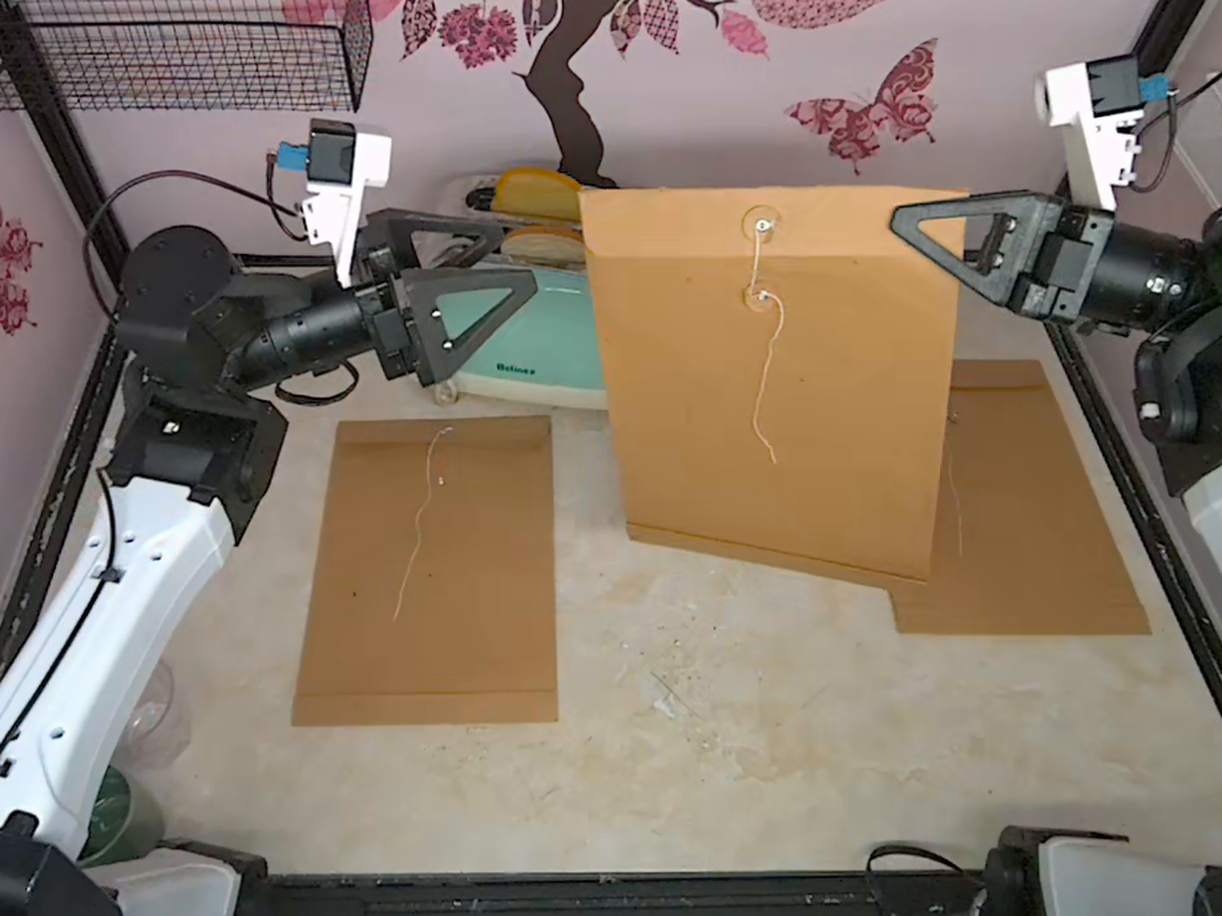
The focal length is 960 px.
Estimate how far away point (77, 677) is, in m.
0.446
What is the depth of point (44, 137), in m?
1.073
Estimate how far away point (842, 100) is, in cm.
110.9
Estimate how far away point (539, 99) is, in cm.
111.2
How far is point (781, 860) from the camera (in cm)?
78.8
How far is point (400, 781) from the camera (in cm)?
84.2
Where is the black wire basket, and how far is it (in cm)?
(265, 5), 95.1 cm
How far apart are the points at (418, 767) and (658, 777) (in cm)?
21.1
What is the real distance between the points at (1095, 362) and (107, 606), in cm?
114.5
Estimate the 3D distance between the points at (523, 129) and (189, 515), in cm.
71.4
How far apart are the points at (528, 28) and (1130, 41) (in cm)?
65.0
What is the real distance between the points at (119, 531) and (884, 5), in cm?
89.6
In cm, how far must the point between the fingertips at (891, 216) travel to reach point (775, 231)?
6.8
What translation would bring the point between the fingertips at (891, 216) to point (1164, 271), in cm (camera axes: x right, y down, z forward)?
13.1, 3.7, -4.8
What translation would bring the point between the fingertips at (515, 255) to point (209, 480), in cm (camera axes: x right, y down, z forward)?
-16.4, 13.0, -8.6
